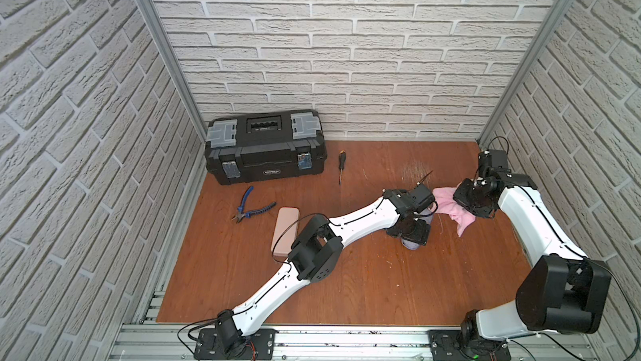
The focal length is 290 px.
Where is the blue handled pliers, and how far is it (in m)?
(241, 214), 0.984 m
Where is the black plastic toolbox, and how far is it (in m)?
(289, 144), 0.974 m
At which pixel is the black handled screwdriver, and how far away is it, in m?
(341, 160), 1.142 m
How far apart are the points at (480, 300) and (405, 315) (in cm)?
22.6
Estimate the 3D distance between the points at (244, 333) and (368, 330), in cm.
33.9
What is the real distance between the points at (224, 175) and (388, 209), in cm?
59.8
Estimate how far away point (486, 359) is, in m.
0.734
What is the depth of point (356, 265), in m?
0.895
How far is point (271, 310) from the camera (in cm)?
65.2
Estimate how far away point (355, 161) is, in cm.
116.0
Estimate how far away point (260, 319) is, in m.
0.649
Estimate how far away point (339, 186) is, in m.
1.084
